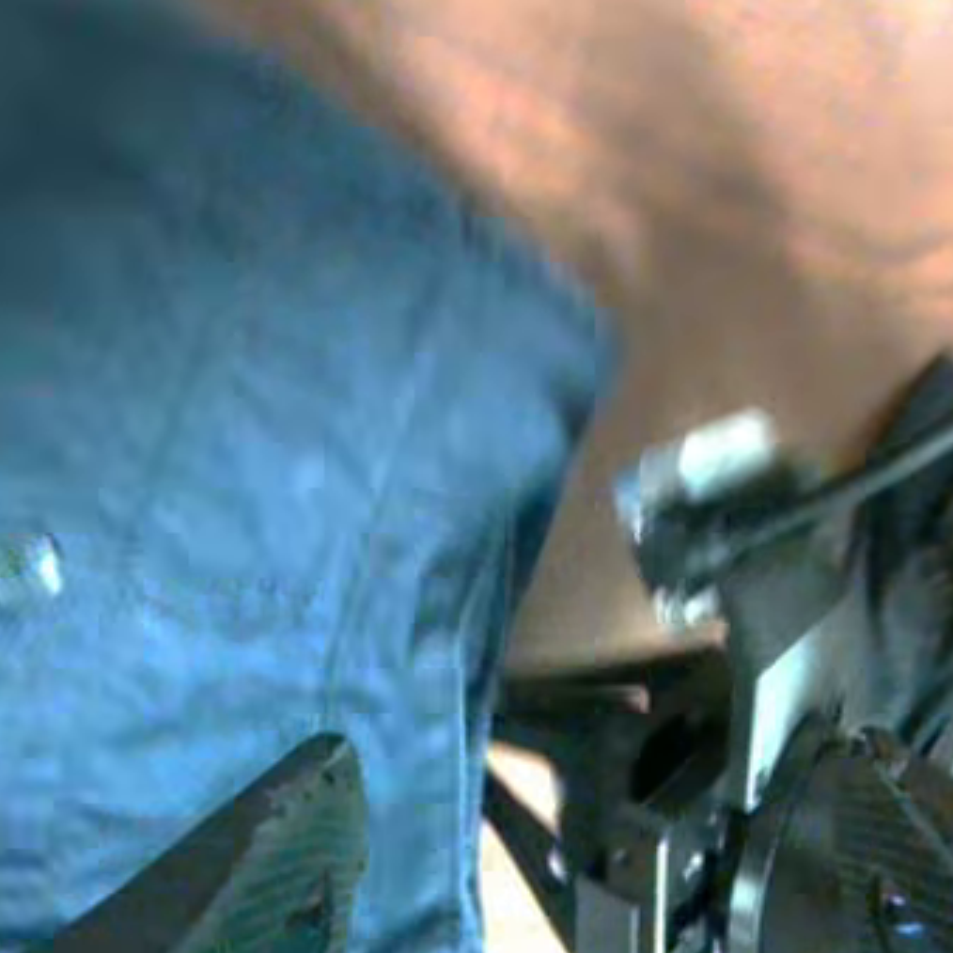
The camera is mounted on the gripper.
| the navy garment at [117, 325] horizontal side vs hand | Left. |
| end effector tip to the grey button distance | 7 in. |
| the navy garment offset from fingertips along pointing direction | 5 in. |
